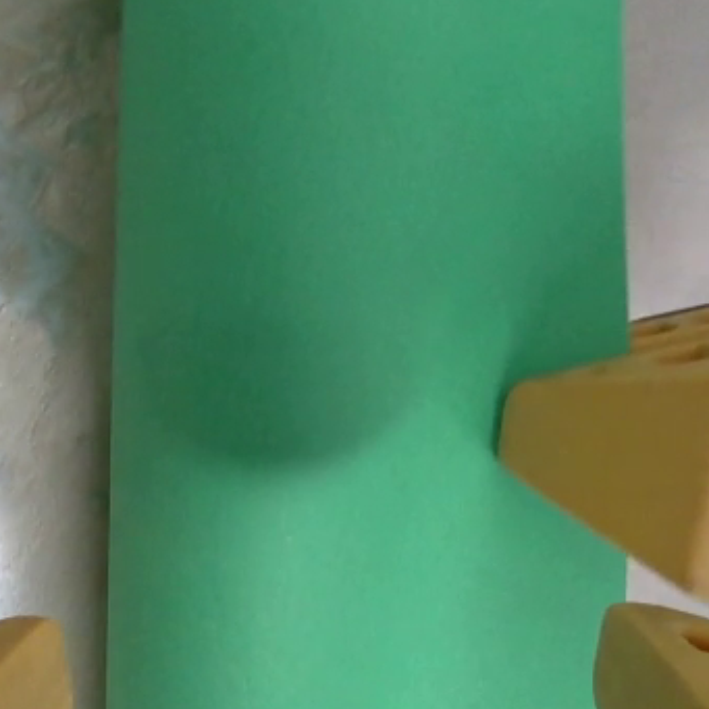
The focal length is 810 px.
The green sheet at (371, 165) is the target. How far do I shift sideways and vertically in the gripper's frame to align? 0.2in to the right; 1.8in up
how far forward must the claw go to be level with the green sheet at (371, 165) Approximately 1.6in
